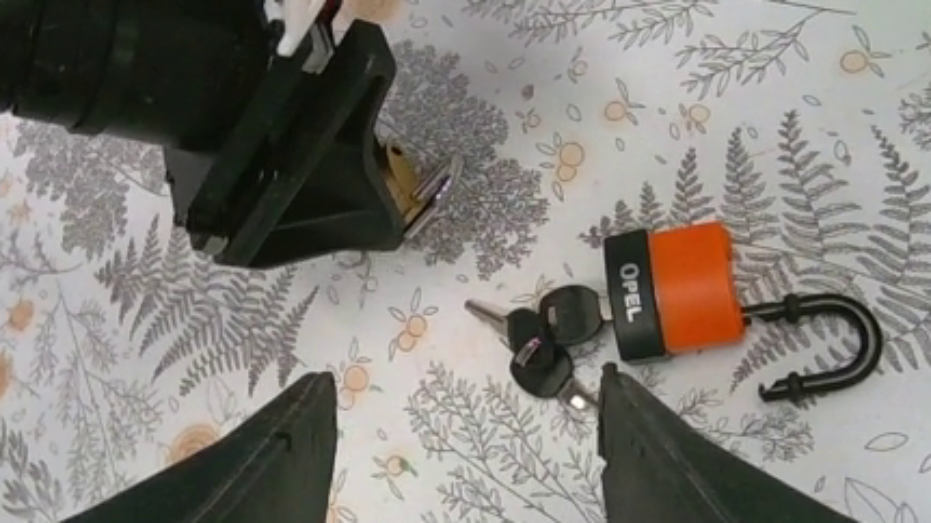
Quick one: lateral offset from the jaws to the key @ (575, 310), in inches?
right: 1.5 inches
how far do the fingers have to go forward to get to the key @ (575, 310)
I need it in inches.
4.3 inches
